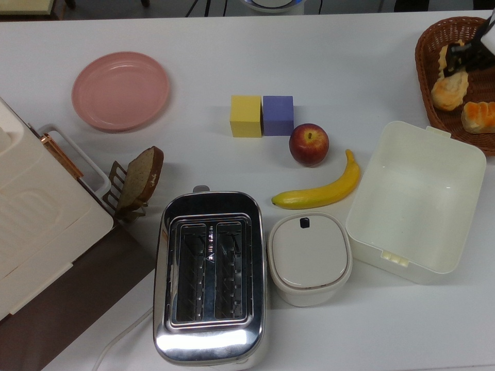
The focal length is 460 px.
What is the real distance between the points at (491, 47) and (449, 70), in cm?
17.8
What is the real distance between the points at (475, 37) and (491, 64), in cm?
10.1
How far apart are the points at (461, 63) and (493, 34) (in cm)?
15.5
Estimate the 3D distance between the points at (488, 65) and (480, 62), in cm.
3.3
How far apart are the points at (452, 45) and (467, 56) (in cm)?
3.9
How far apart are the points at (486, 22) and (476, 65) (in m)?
0.11
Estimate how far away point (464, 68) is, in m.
0.95
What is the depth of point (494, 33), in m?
0.75
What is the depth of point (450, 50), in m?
0.87
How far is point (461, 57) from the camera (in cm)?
90.3
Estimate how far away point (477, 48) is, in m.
0.85
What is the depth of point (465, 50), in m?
0.86
